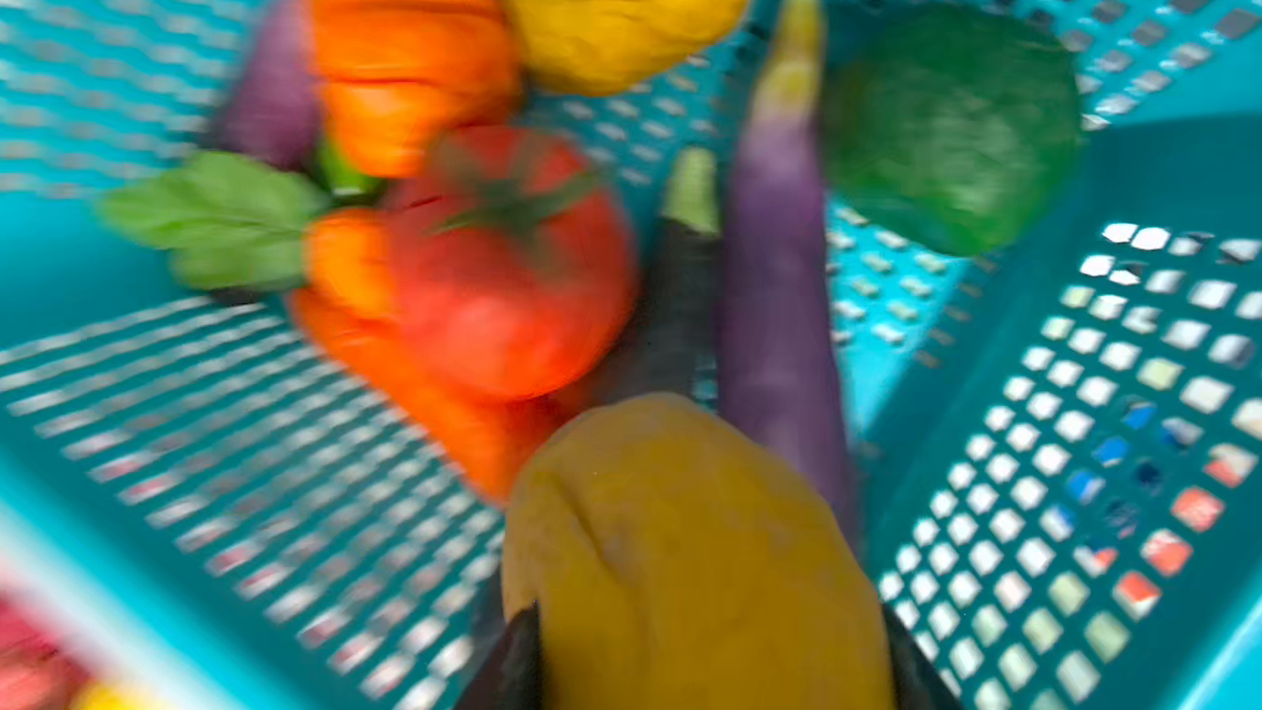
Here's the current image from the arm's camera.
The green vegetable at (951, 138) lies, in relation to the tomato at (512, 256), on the right side of it in the image.
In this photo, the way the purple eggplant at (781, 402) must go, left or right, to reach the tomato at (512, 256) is left.
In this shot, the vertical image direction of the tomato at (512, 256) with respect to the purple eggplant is up.
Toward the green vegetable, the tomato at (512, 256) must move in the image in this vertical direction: up.
